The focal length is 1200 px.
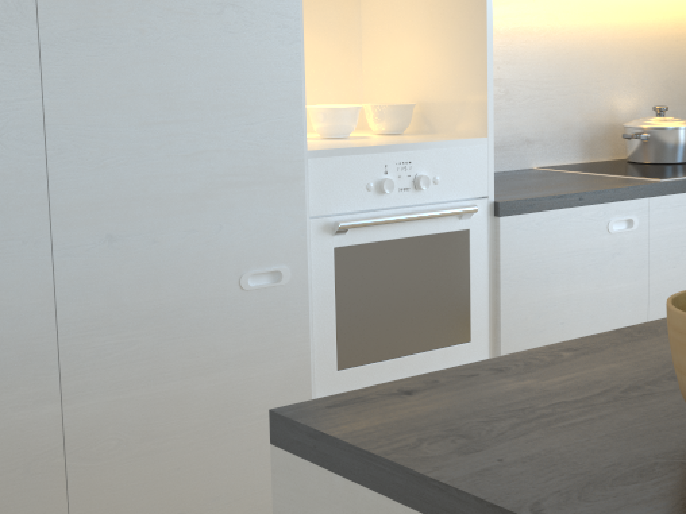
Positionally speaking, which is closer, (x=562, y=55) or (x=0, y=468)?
(x=0, y=468)

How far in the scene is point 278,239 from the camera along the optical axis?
2.76 metres

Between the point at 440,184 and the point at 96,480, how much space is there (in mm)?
1102

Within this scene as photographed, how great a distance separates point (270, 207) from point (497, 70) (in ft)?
4.55

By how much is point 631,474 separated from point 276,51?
177cm

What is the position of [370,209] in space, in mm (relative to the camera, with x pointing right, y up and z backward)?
(69, 117, -2948)

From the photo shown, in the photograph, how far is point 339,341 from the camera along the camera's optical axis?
115 inches

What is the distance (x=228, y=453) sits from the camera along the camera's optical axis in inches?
109

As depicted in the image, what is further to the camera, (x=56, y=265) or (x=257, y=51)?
(x=257, y=51)

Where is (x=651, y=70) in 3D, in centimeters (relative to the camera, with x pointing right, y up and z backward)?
(113, 68, -427)

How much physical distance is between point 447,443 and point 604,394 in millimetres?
245

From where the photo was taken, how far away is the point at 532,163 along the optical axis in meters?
3.99

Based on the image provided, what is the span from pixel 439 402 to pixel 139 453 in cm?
140

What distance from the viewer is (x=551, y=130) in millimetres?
4020

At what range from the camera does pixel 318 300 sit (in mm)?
2867

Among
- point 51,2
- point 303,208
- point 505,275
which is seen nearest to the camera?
point 51,2

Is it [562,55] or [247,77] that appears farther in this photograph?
[562,55]

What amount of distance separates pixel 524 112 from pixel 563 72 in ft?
0.74

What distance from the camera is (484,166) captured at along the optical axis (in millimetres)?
3114

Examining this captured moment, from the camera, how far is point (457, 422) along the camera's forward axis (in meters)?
1.29

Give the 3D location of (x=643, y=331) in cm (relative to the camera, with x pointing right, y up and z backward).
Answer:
(43, -11, -166)

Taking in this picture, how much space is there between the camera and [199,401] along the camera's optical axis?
2697mm

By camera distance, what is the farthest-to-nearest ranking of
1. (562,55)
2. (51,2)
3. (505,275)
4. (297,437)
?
1. (562,55)
2. (505,275)
3. (51,2)
4. (297,437)
